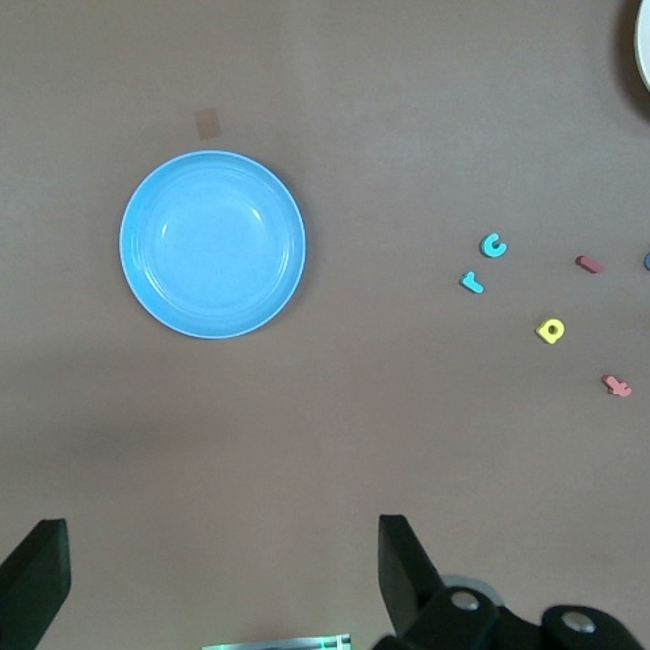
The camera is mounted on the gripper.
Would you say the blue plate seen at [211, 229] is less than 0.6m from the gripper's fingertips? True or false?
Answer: true
